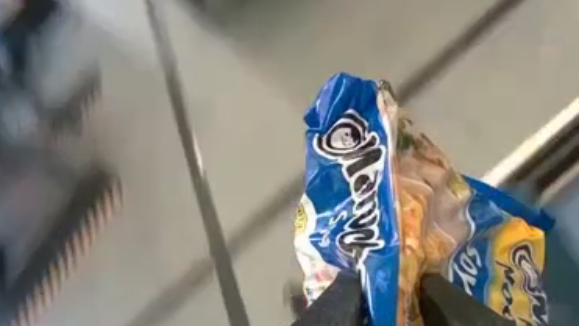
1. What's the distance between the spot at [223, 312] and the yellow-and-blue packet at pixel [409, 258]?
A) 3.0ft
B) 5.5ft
B)
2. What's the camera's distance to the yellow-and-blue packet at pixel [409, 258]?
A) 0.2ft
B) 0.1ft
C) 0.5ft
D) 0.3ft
D)
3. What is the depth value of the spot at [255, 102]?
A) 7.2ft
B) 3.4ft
A)
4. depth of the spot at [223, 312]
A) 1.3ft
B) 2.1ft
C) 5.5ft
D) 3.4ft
C)
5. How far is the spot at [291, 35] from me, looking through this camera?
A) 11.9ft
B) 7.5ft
B)
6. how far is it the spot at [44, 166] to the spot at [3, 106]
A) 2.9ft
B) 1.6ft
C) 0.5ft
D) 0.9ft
B)
